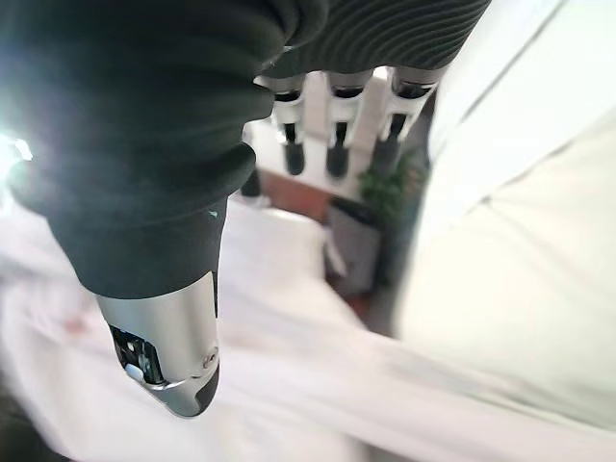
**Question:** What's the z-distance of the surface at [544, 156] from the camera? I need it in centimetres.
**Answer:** 54.4 cm.

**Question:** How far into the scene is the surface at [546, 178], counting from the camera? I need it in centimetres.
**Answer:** 52.0 cm.

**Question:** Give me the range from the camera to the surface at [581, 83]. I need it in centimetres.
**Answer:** 50.9 cm.

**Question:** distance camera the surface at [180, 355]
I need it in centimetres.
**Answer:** 9.3 cm.

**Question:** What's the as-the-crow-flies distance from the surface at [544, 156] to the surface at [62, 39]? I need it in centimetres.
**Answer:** 70.8 cm.

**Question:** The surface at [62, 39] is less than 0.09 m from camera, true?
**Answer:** Yes.

